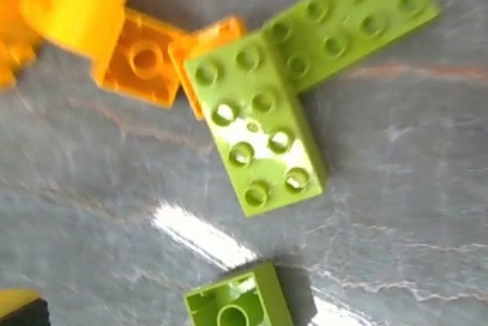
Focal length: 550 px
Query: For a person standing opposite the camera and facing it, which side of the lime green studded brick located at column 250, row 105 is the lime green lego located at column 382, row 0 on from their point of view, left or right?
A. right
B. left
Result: B. left
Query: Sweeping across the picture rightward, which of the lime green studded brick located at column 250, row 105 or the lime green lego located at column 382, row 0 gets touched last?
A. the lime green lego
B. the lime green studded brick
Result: A. the lime green lego
